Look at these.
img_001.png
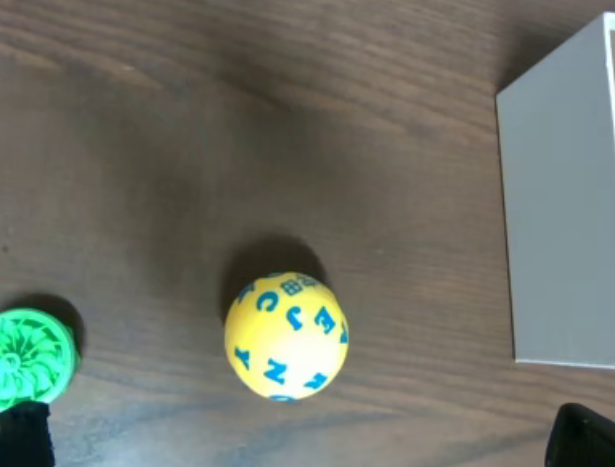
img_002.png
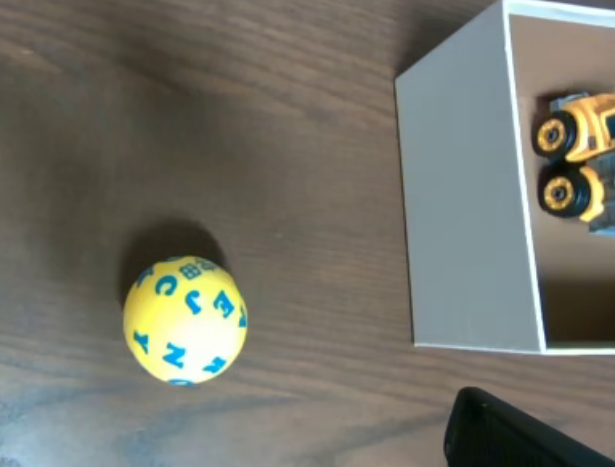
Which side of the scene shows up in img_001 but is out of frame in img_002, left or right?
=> left
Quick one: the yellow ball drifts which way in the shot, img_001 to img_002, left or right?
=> left
